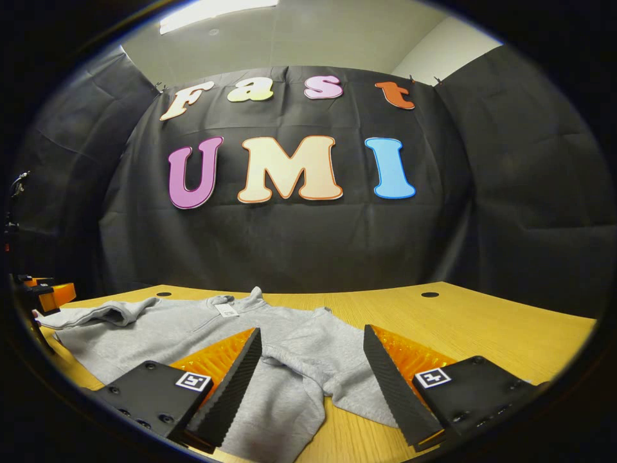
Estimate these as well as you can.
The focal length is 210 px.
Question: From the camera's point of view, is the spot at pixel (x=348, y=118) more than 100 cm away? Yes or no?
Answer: no

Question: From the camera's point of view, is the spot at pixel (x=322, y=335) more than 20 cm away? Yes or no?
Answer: yes

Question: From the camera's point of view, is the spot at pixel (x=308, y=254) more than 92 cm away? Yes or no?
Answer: no

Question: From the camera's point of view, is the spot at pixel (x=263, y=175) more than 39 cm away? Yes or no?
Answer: yes

